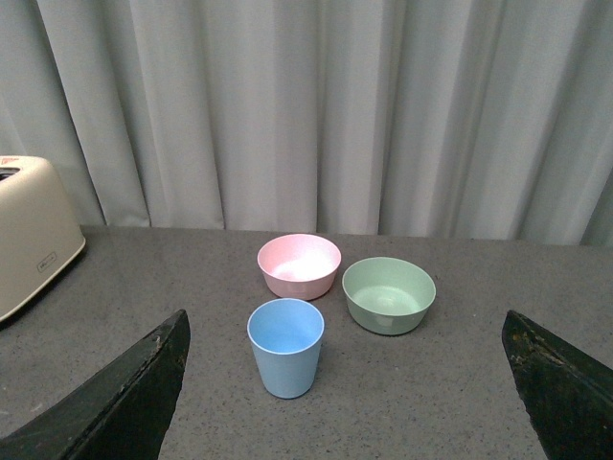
- How far left or right should I steer the arm to line up with the cup at pixel (283, 326)?
- 0.035 m to the left
- In image space from the wrist cam, does the gripper go up or down toward the cup at pixel (283, 326)?
- down
- depth of the cup at pixel (283, 326)
- 0.428 m
